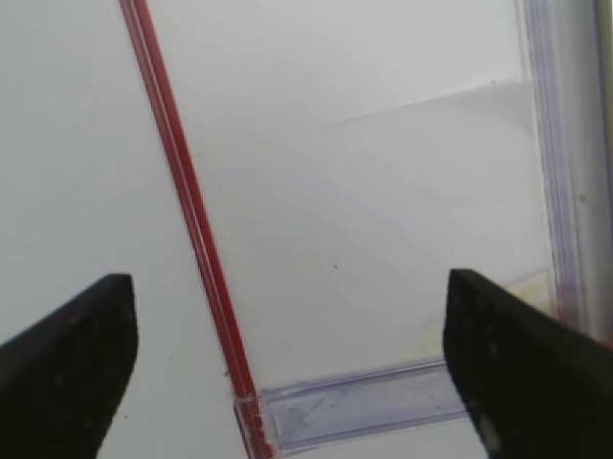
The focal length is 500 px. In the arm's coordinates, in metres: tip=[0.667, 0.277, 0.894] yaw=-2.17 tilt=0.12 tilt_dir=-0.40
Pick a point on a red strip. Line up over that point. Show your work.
Red strip: at (238, 365)
Going straight down, the gripper lands at: (293, 190)
Error right in the picture: about -0.028 m
Error up in the picture: about -0.093 m
Picture right, in the arm's axes = (cos(yaw), sin(yaw)) = (cos(-2.17), sin(-2.17)) = (-0.564, -0.826)
Picture up, in the arm's axes = (-sin(yaw), cos(yaw)) = (0.826, -0.564)
Move = error right * picture right + error up * picture up = -0.028 * (-0.564, -0.826) + (-0.093) * (0.826, -0.564) = (-0.061, 0.076) m
New position = tip + move = (0.667, 0.277) + (-0.061, 0.076) = (0.606, 0.353) m
Length of the move = sqrt((-0.061)^2 + 0.076^2) = 0.097 m
Lined up before the move (within 0.02 m)? 0.097 >= 0.02, so no
